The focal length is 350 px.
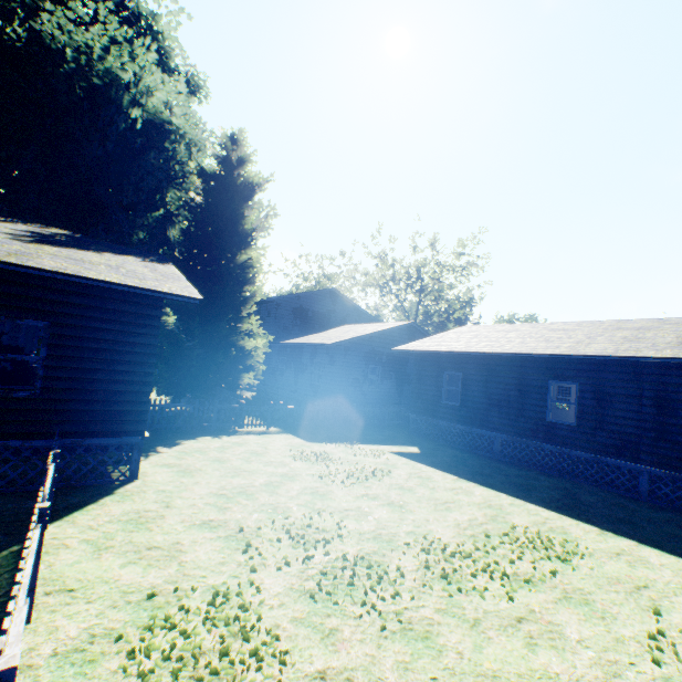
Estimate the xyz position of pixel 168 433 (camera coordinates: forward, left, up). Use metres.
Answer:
(13.73, 6.65, -3.60)

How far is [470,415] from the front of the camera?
1633cm

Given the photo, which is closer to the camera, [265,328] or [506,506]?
[506,506]

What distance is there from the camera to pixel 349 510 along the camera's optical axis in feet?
26.5

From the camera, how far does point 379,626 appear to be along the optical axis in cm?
448

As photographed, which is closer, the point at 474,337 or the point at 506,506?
the point at 506,506

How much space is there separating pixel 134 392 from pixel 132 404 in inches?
10.4

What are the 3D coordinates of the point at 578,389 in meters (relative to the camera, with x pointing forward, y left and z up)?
(12.90, -8.78, -1.81)

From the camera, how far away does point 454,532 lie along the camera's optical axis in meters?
7.46

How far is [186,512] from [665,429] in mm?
13762

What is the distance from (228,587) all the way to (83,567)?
214cm

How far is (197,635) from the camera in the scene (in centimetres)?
407

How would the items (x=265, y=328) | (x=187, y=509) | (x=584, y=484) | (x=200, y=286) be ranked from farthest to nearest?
(x=265, y=328)
(x=200, y=286)
(x=584, y=484)
(x=187, y=509)

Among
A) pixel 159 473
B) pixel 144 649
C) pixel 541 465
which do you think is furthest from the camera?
pixel 541 465

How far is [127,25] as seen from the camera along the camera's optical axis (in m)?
24.4

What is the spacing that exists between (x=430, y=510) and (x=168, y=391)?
1512 centimetres

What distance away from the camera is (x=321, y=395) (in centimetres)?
2207

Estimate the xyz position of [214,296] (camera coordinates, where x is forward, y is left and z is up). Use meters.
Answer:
(18.09, 6.38, 2.23)

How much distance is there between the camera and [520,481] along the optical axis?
39.1 ft

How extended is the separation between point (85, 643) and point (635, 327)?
18.5 m

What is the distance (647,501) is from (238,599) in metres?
12.8

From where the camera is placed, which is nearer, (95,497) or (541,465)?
(95,497)

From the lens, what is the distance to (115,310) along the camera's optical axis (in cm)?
833
